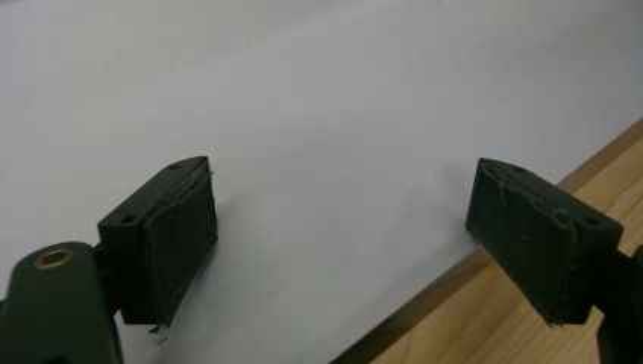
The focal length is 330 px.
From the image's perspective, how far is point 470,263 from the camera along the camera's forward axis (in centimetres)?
11.5

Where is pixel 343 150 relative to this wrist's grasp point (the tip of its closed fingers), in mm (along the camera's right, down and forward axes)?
(3, -7, 14)

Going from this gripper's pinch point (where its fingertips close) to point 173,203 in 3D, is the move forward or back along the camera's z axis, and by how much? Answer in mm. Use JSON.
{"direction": "back", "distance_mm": 39}

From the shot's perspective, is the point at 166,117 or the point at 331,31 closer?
the point at 166,117

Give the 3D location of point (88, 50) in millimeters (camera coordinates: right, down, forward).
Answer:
(-109, -61, 152)

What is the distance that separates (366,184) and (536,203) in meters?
0.053

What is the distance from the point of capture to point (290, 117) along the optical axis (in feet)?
0.427

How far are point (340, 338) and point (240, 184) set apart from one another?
0.191ft

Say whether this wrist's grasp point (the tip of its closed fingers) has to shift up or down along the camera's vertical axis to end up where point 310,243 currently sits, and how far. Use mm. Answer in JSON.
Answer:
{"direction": "down", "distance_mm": 23}

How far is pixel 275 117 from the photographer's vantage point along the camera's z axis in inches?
5.11

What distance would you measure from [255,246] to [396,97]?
0.279 ft

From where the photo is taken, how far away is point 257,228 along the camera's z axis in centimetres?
10.3

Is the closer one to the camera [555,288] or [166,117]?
[555,288]

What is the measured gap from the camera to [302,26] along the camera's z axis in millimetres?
166

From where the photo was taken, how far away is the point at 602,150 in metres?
0.127

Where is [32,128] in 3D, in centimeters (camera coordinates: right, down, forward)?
(-11.0, -2.1, 12.4)

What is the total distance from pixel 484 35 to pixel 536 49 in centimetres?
2.5

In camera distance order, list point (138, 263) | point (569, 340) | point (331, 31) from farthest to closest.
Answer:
point (331, 31)
point (569, 340)
point (138, 263)

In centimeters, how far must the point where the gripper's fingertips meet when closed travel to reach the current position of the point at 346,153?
1.5

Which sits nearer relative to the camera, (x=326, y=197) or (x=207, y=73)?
(x=326, y=197)

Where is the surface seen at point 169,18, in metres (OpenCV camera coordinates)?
(-0.078, -0.084, 0.168)

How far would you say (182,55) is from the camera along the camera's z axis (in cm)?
15.1

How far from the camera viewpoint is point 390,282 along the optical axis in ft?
0.313

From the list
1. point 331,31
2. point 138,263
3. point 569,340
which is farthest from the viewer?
point 331,31

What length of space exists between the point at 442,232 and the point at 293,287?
50mm

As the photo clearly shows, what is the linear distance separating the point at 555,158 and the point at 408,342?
8.7 cm

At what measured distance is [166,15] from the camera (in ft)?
0.557
